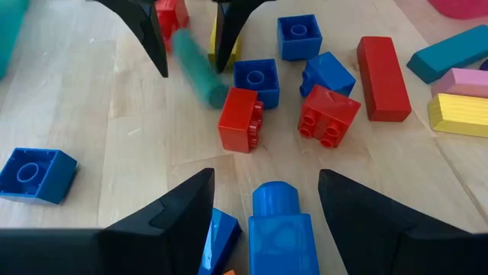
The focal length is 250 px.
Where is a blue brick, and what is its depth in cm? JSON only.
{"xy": [325, 73], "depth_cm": 16.6}
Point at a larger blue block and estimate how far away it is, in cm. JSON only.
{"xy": [460, 50], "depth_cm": 19.1}
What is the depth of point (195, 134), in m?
0.186
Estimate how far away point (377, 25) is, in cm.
23.2
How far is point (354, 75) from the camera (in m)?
0.205
